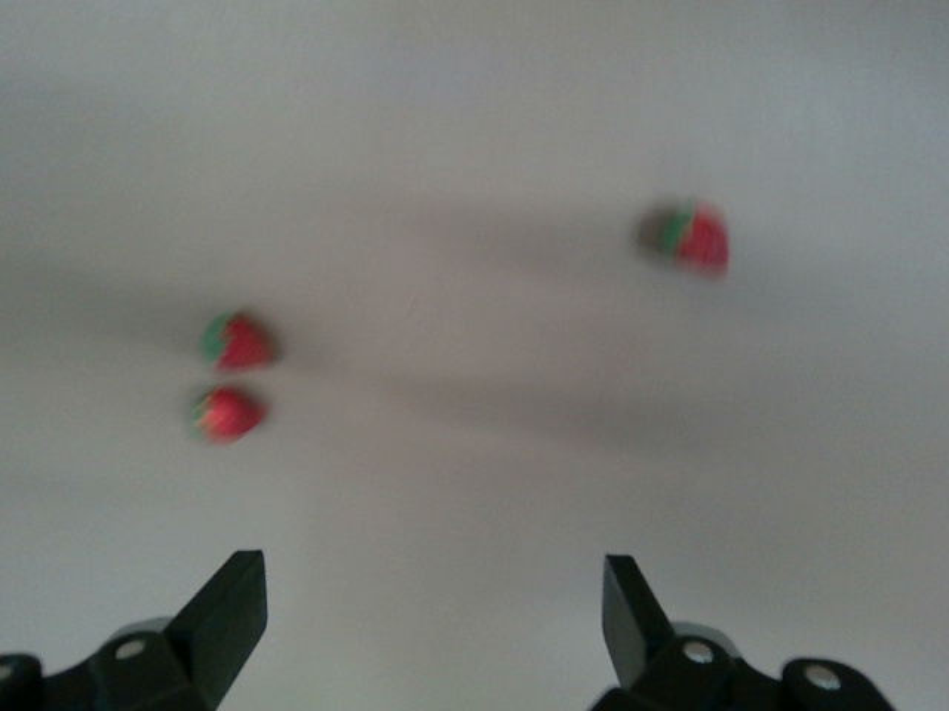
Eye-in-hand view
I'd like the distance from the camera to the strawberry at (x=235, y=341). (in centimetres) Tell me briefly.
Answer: It's about 30.7 cm away.
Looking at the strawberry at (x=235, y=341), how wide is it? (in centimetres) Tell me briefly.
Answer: That'd be about 3.4 cm.
